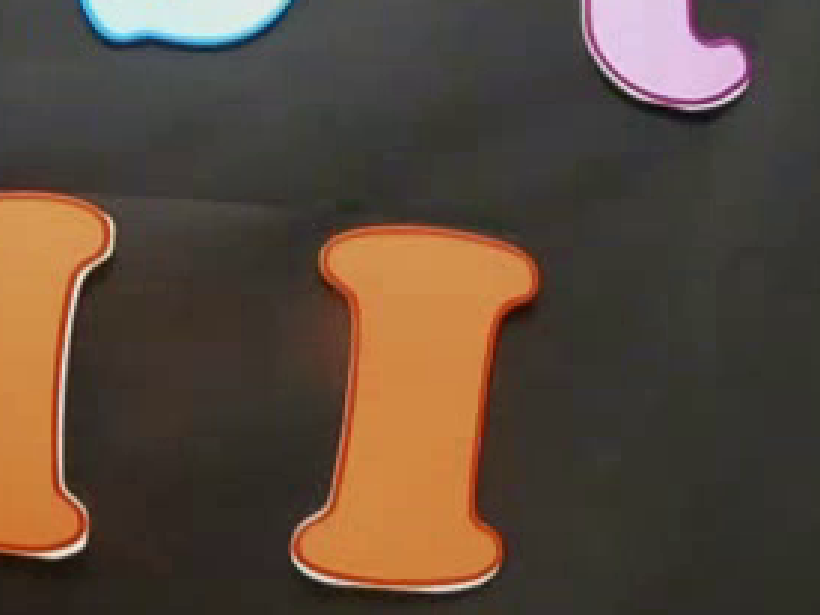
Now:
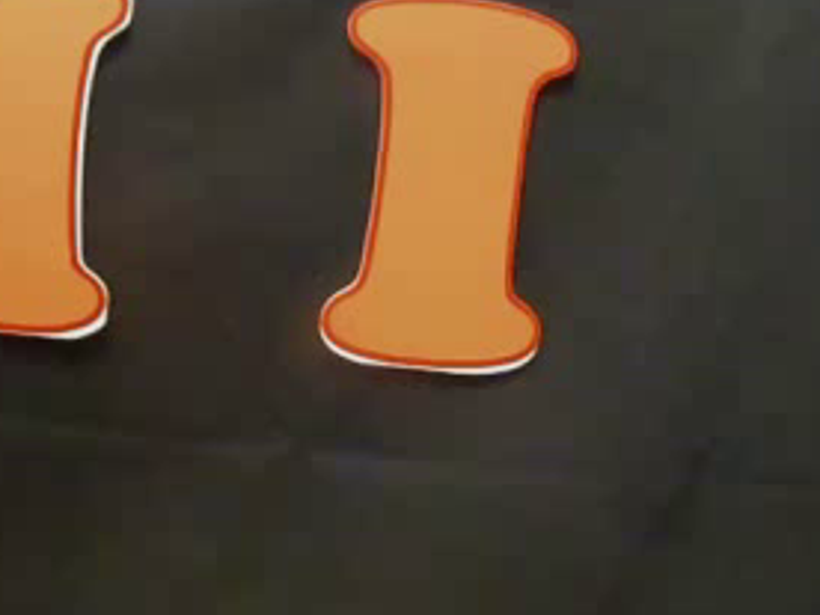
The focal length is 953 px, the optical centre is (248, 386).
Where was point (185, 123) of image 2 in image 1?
[164, 352]
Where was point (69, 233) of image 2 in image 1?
[51, 459]
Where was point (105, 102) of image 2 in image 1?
[86, 332]
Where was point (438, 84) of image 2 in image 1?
[405, 318]
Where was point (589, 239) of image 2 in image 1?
[550, 457]
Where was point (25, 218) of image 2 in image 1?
[9, 443]
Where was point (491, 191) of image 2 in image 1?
[456, 419]
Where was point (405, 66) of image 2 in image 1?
[374, 300]
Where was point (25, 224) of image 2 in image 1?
[9, 449]
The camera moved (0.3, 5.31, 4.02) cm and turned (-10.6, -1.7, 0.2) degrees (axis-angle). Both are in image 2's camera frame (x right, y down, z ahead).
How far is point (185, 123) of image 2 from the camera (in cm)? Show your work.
Same point in image 1: (164, 352)
Lens distortion: too large to triangulate
Depth ≈ 67.8 cm
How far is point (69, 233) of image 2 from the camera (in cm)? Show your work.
Same point in image 1: (51, 459)
Lens distortion: too large to triangulate
Depth ≈ 69.9 cm
